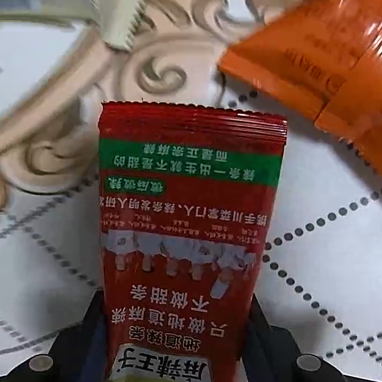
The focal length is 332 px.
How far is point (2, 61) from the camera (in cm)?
12.9
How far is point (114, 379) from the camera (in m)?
0.094
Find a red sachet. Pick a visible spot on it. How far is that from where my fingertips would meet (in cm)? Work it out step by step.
Where the fingertips would meet: pixel (177, 305), depth: about 12.9 cm
Red sachet: pixel (181, 274), depth: about 8.8 cm
Ahead = object depth - fingertip depth = 8.8 - 12.9 = -4.1 cm
Right of the fingertips: about 0.1 cm
Down from the fingertips: about -2.0 cm
Total distance = sqrt(ahead^2 + right^2 + down^2) = sqrt((-4.1)^2 + 0.1^2 + (-2.0)^2) = 4.6 cm
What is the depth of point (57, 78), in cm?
12.8
